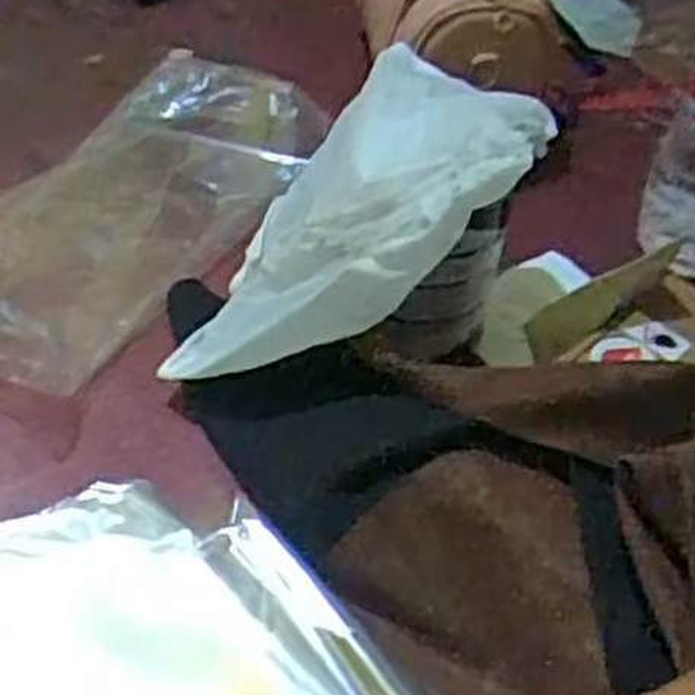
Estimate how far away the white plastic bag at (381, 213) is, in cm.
66.9
